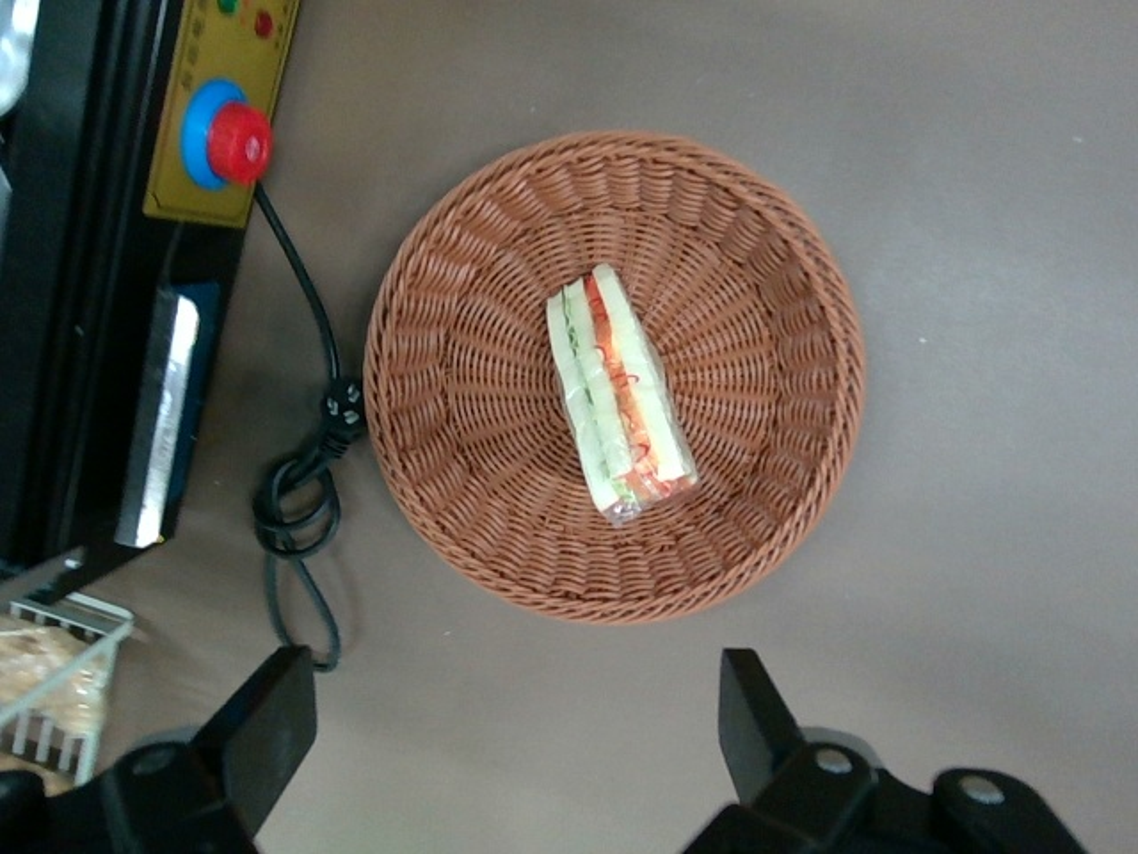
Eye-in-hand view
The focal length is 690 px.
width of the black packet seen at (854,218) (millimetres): Black packet not visible.
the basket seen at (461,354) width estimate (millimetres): 291
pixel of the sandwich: (616,395)
